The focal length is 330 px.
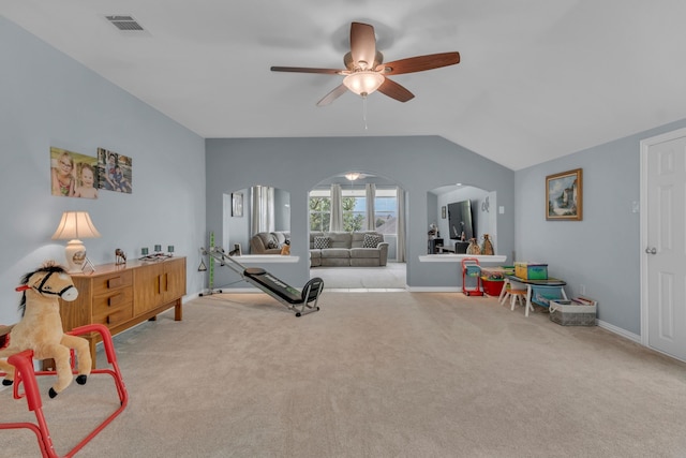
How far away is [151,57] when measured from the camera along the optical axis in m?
3.11

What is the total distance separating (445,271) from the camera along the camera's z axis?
19.1 ft

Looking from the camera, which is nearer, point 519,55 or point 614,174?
point 519,55

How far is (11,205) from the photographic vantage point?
8.23 feet

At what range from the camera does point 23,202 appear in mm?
2592

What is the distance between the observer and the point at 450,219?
8.92 meters

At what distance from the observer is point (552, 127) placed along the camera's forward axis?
12.9 ft

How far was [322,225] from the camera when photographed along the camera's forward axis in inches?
434

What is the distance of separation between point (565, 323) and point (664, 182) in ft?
5.89

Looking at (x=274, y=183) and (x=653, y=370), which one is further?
(x=274, y=183)

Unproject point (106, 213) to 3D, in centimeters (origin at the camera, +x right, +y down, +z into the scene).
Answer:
(-251, -16, 347)

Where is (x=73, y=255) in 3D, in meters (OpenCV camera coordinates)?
(-2.28, 0.23, 2.76)

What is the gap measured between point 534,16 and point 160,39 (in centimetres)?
302

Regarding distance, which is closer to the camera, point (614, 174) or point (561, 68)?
point (561, 68)

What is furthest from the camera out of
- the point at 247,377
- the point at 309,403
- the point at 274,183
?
the point at 274,183

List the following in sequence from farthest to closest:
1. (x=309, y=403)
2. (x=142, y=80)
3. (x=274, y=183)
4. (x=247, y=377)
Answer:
(x=274, y=183)
(x=142, y=80)
(x=247, y=377)
(x=309, y=403)

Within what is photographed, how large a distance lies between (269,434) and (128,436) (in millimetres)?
817

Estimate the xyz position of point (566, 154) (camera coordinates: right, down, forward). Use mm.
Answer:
(3011, -997, 4406)

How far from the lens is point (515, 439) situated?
185cm

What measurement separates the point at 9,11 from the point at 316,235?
7985mm

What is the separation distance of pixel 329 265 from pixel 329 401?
279 inches

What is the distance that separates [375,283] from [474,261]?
77.9 inches

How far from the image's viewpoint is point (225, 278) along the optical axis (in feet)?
19.1
